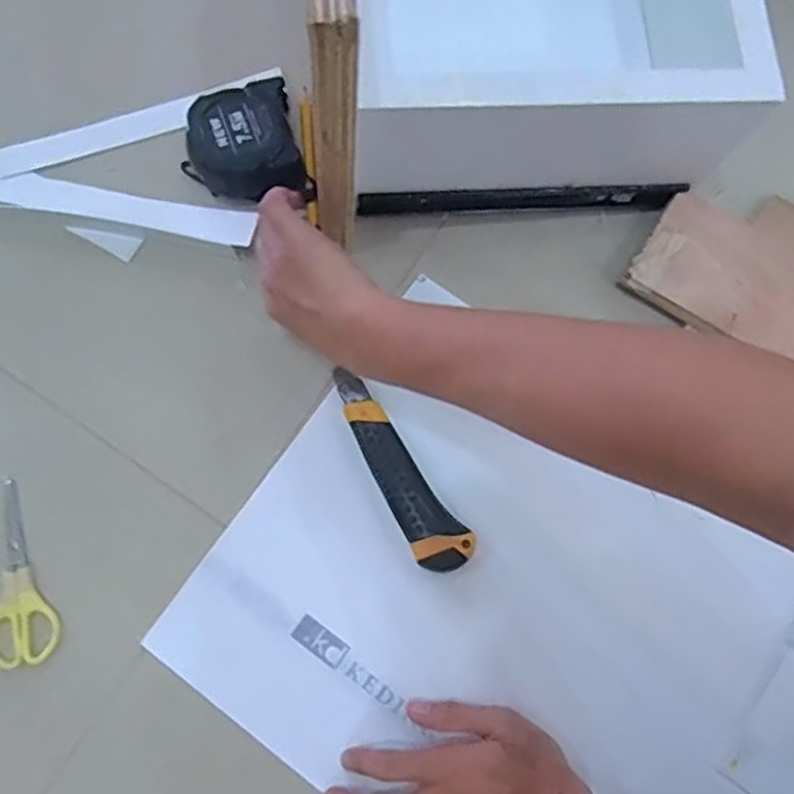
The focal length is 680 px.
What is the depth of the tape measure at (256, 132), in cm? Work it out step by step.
Edges: (181, 165), (305, 165)
True span parallel to the image plane ≈ 9.5 cm
Span in pixels = 305 − 181 = 124 px
Distance from the camera = focal length × true span / span in pixels = 680 × 9.5 / 124 = 52.1 cm
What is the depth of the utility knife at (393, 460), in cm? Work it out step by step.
Edges: (332, 372), (468, 560)
True span parallel to the image plane ≈ 16.3 cm
Span in pixels = √((468 − 332)² + (560 − 372)²) = 232 px
Distance from the camera = focal length × true span / span in pixels = 680 × 16.3 / 232 = 47.8 cm
